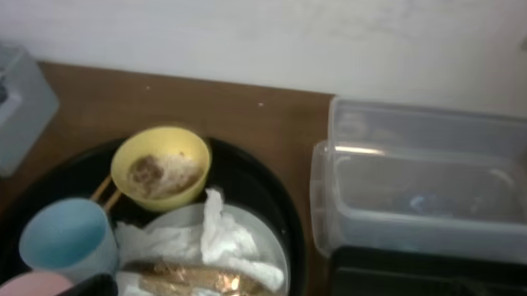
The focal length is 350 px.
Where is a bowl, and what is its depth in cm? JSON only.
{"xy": [166, 140], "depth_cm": 47.7}
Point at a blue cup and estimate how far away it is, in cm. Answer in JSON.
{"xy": [66, 245], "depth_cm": 35.9}
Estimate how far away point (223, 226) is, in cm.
40.1
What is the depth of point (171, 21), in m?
0.55
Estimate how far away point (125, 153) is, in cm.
44.6
